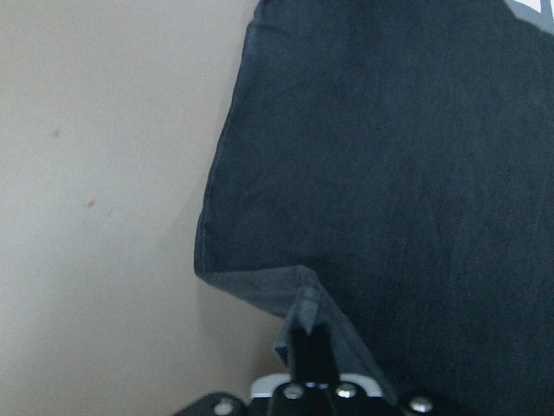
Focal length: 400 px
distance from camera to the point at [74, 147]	24.0 cm
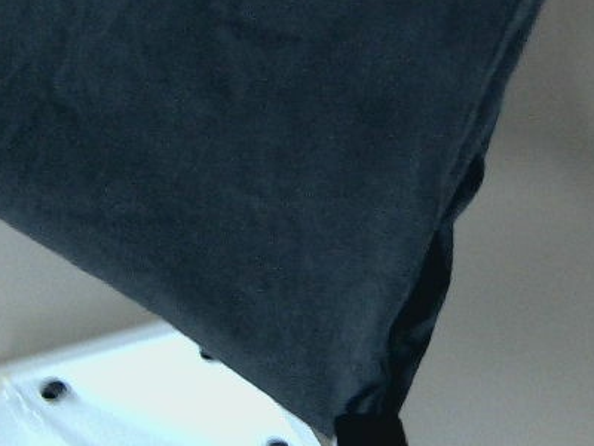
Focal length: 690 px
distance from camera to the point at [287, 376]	19.8 cm
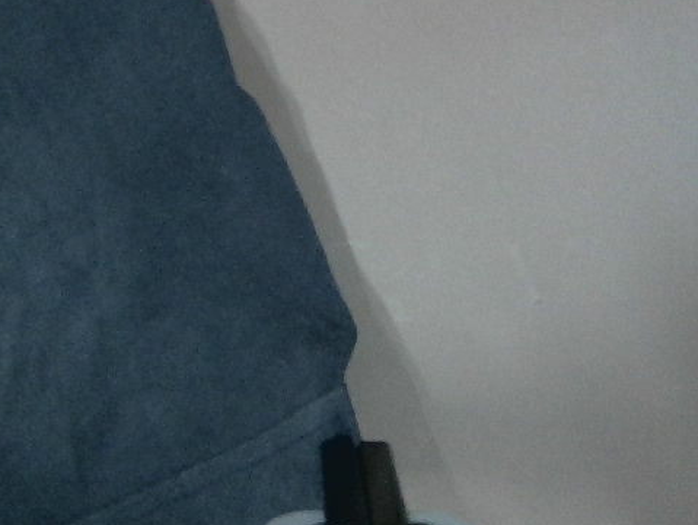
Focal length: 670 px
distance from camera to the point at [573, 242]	18.1 cm
